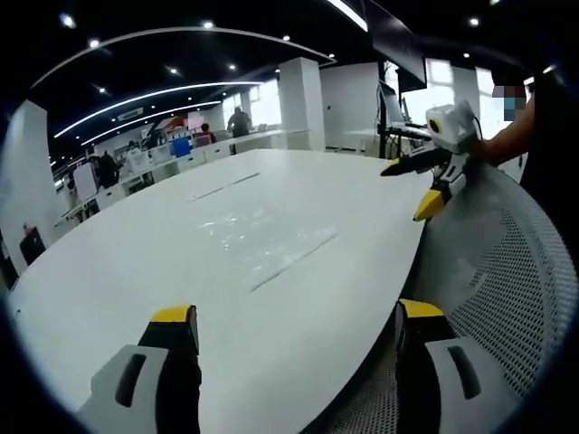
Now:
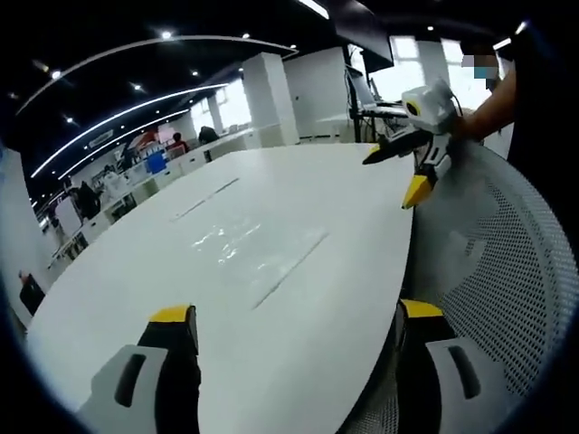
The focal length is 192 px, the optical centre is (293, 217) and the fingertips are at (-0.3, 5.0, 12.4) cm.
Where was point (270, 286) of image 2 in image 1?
[272, 273]
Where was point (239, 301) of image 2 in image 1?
[238, 284]
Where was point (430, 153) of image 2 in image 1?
[446, 170]
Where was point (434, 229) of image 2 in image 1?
[441, 243]
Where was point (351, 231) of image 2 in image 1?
[360, 235]
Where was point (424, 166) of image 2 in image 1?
[440, 182]
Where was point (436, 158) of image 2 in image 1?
[452, 176]
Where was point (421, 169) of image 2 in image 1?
[436, 184]
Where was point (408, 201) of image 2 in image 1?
[420, 213]
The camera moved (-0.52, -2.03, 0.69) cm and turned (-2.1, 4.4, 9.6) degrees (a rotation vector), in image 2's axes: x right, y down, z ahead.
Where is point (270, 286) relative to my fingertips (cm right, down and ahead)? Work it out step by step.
In image 1: (272, 273)
Lens distortion: too large to triangulate
Estimated depth: about 24.7 cm
Right of the camera: about -3.2 cm
Down from the camera: about 9.4 cm
From the fingertips = (right, down, depth) - fingertips = (-3.2, 9.4, 24.7) - (-0.3, 5.0, 12.4) = (-2.9, 4.4, 12.3) cm
Would closing now pinch that exact spot? no
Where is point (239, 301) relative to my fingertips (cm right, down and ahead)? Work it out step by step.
In image 1: (238, 284)
Lens distortion: too large to triangulate
Estimated depth: about 23.3 cm
Right of the camera: about -7.4 cm
Down from the camera: about 11.3 cm
From the fingertips = (right, down, depth) - fingertips = (-7.4, 11.3, 23.3) - (-0.3, 5.0, 12.4) = (-7.1, 6.3, 10.9) cm
Would closing now pinch that exact spot? no
